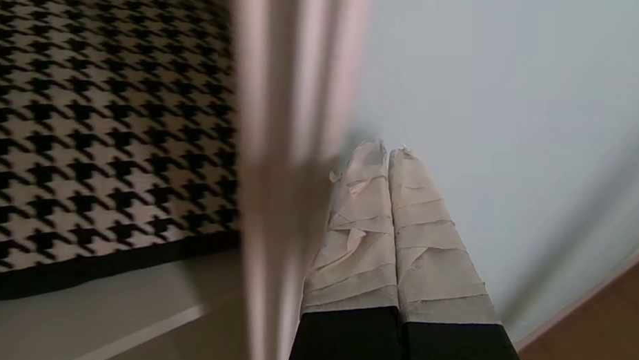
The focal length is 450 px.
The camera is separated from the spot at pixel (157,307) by 33.8 centimetres.
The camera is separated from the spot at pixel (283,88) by 13.9 centimetres.
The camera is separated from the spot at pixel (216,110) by 36.0 centimetres.
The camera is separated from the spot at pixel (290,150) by 15.8 centimetres.
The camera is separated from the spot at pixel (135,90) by 34.6 centimetres.
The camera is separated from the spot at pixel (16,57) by 34.3 centimetres.
